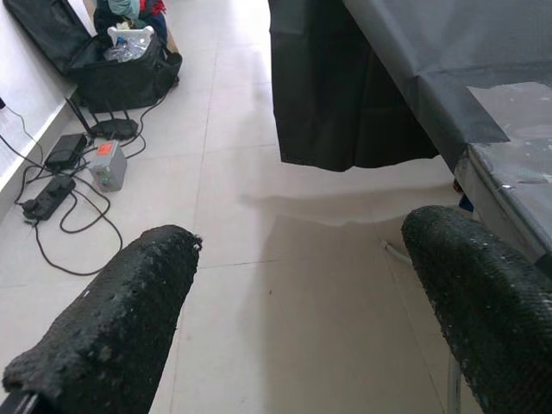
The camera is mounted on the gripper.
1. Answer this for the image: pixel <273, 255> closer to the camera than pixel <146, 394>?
No
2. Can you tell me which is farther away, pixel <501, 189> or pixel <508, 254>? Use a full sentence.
Ranking pixel <501, 189> and pixel <508, 254> by depth, the farther comes out as pixel <501, 189>.
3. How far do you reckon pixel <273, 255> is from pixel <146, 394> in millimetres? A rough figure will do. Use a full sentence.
The direct distance between pixel <273, 255> and pixel <146, 394> works out to 943 mm.
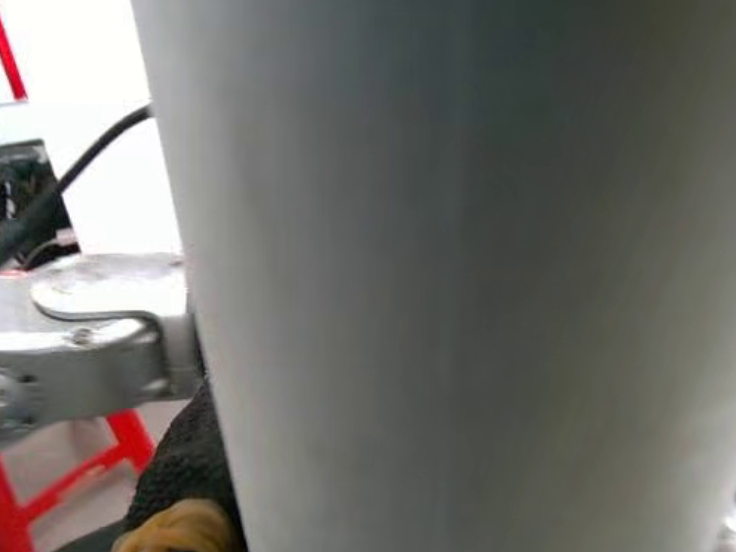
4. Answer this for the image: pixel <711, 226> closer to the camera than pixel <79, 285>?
Yes
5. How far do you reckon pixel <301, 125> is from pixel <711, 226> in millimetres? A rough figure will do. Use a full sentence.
The direct distance between pixel <301, 125> and pixel <711, 226> works out to 34 mm.
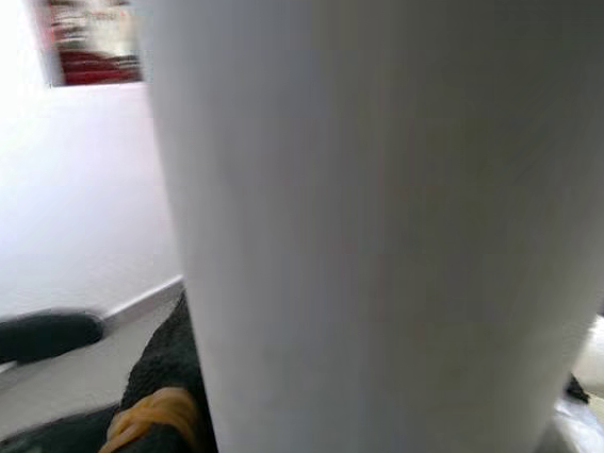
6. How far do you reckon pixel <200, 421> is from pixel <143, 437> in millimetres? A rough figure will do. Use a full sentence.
The direct distance between pixel <200, 421> and pixel <143, 437> works out to 9 mm.
